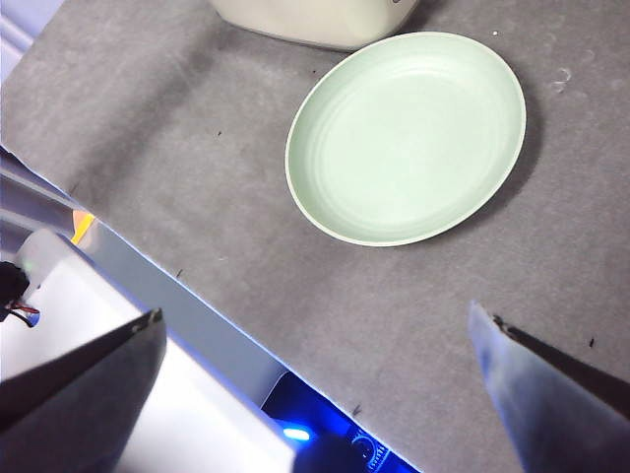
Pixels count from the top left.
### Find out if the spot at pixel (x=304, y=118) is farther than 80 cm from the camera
No

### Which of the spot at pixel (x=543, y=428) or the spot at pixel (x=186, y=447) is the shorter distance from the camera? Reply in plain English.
The spot at pixel (x=543, y=428) is closer.

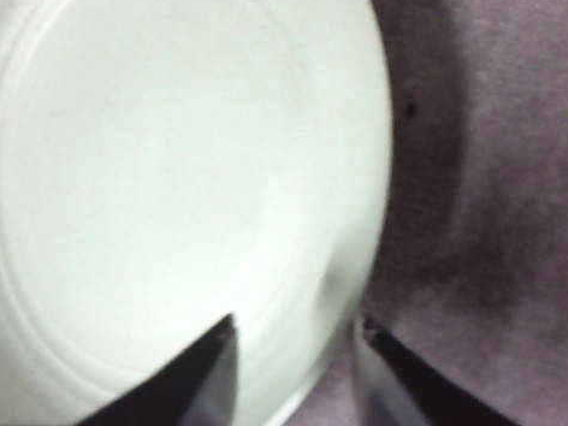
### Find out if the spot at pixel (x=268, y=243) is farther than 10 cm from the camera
Yes

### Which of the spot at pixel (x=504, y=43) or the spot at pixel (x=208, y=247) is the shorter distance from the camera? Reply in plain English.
The spot at pixel (x=504, y=43) is closer.

